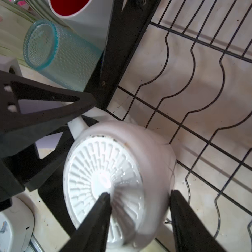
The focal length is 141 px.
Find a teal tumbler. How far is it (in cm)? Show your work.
Location: (60, 59)
Endpoints: (46, 77), (72, 31)
Size in the image = sqrt((72 - 46)**2 + (77 - 31)**2) = 53 px
Actual size ~ 6.0 cm
Distance from the camera = focal length * actual size / size in the image = 141 * 6.0 / 53 = 16.0 cm
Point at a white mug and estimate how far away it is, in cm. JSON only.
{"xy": [104, 174], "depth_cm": 9.7}
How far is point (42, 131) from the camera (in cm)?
10.0
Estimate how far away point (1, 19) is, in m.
0.178
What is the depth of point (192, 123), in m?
0.165
